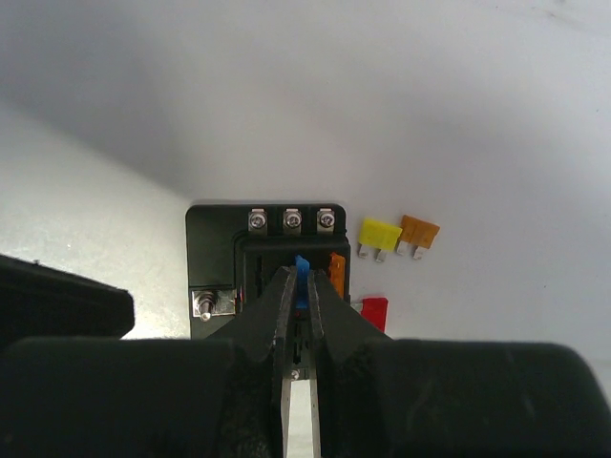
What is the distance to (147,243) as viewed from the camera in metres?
0.160

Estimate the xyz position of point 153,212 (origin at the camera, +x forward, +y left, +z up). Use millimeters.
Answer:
(158, 66, 8)

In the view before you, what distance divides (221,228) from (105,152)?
55mm

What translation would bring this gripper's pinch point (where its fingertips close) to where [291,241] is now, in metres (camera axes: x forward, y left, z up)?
(0.011, 0.001, 0.014)

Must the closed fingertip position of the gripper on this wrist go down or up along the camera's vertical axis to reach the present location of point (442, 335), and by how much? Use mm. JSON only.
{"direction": "down", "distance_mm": 37}

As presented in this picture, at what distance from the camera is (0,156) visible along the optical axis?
0.470 feet

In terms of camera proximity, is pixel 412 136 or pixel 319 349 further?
pixel 412 136

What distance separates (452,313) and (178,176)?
152 mm

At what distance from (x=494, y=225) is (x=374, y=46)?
0.107 meters

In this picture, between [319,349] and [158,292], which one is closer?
[319,349]

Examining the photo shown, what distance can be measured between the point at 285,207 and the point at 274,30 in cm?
7.4

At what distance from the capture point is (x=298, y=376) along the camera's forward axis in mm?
179

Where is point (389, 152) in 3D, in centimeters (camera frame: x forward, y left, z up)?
(17.3, -3.7, 3.7)

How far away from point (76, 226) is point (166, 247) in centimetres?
3.6

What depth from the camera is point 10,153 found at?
0.472 ft

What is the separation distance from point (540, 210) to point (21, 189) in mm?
241

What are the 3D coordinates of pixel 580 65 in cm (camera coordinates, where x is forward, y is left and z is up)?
(18.4, -13.5, 8.2)

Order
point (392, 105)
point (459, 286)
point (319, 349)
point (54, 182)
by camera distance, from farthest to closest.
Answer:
1. point (459, 286)
2. point (392, 105)
3. point (54, 182)
4. point (319, 349)

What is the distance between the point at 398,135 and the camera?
0.566 feet

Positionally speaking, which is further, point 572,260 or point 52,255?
point 572,260

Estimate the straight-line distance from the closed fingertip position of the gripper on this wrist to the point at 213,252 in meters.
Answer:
0.038

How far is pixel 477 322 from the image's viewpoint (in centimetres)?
20.2

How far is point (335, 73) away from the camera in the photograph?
6.36 inches

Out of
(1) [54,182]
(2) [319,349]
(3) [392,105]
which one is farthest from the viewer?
(3) [392,105]

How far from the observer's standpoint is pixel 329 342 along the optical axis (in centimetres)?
7.6

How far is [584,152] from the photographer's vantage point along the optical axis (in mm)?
195

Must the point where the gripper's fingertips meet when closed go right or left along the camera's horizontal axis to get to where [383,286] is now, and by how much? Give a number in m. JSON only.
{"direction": "right", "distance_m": 0.043}
